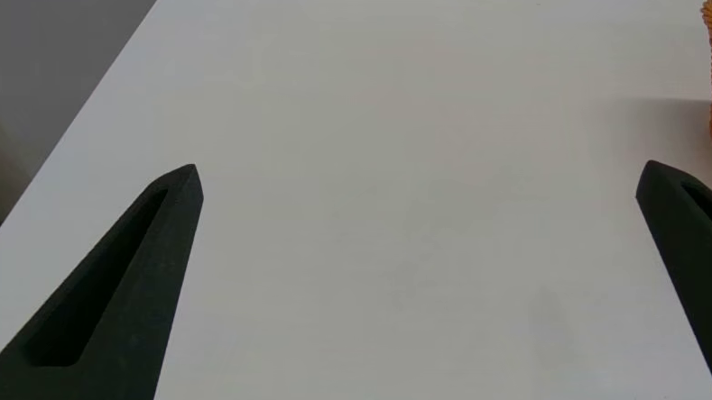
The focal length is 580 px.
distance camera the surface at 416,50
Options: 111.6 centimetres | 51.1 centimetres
51.1 centimetres
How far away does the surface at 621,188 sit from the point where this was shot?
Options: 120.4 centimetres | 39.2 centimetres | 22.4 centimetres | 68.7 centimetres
39.2 centimetres
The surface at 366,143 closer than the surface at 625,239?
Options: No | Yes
No
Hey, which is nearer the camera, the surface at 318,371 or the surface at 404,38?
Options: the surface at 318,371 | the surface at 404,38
the surface at 318,371
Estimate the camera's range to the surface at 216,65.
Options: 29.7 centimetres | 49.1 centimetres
49.1 centimetres
